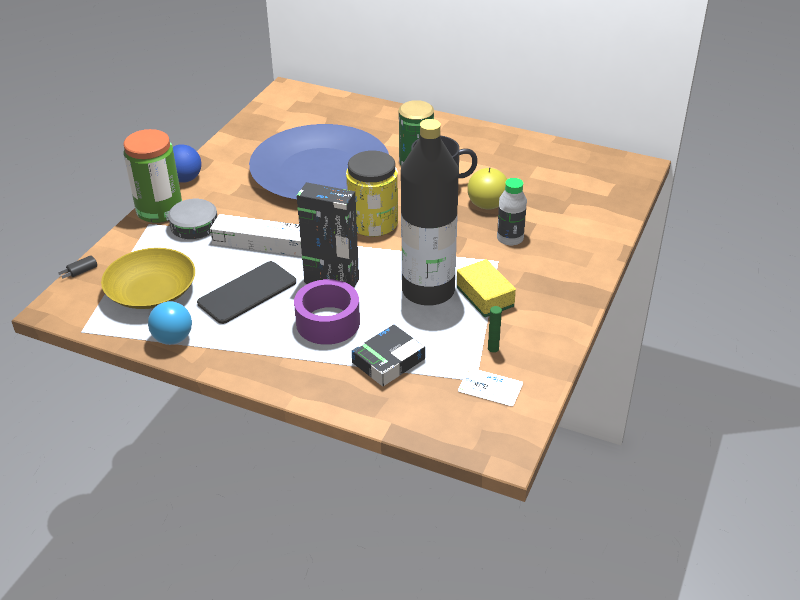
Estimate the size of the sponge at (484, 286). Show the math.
True size ≈ 9.7 cm
Opposite edges: (466, 266), (505, 309)
Size in pixels = √((505 - 466)² + (309 - 266)²) = 58 px
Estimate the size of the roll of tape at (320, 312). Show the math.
True size ≈ 10.0 cm
Opposite edges: (295, 314), (359, 309)
Size in pixels = √((359 - 295)² + (314 - 309)²) = 64 px
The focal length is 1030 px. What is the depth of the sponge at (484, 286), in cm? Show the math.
Distance from the camera = focal length · true size / size in pixels = 1030 · 9.7 / 58 = 172.3 cm
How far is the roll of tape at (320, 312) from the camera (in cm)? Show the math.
Distance from the camera = focal length · true size / size in pixels = 1030 · 10.0 / 64 = 160.9 cm
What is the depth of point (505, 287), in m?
1.64
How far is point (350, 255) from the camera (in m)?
1.65
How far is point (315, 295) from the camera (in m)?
1.65
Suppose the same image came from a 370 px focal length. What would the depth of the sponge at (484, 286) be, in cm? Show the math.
Distance from the camera = focal length · true size / size in pixels = 370 · 9.7 / 58 = 61.9 cm
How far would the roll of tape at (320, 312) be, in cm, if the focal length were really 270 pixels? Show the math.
Distance from the camera = focal length · true size / size in pixels = 270 · 10.0 / 64 = 42.2 cm
